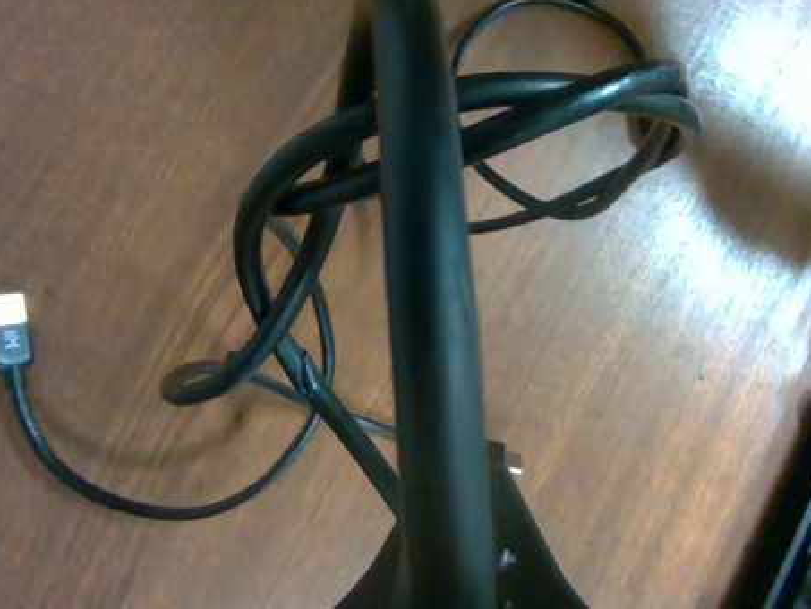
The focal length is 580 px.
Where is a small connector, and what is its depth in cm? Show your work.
Position in the image: (6, 312)
Edges: (3, 294), (14, 363)
Span in pixels = sqrt((14 - 3)^2 + (363 - 294)^2) = 70 px
Actual span: about 3.2 cm
Depth = focal length * actual span / span in pixels = 580 * 3.2 / 70 = 26.5 cm
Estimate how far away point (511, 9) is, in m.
0.311
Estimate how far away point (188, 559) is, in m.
0.280
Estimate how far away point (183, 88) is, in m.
0.274
